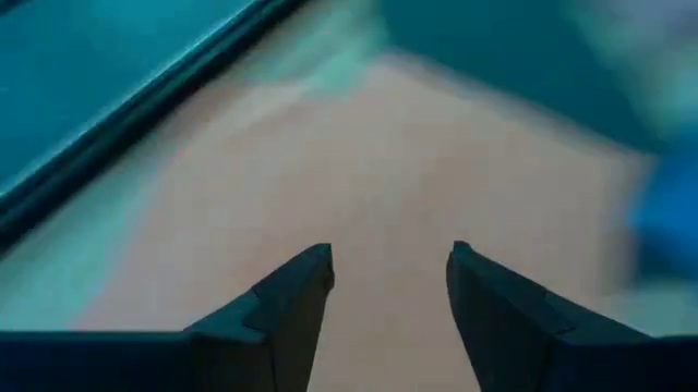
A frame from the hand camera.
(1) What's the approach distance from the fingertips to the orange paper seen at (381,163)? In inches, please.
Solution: 7.4 in
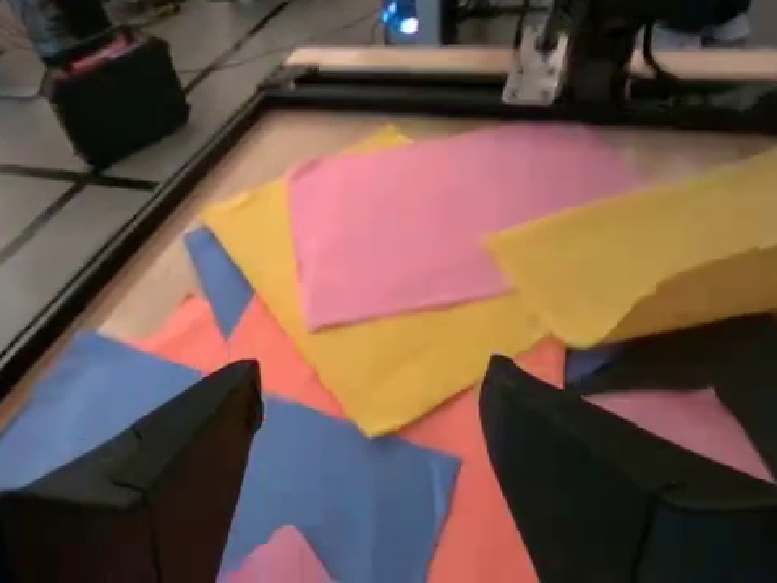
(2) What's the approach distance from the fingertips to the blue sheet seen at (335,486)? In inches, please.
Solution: 6.1 in
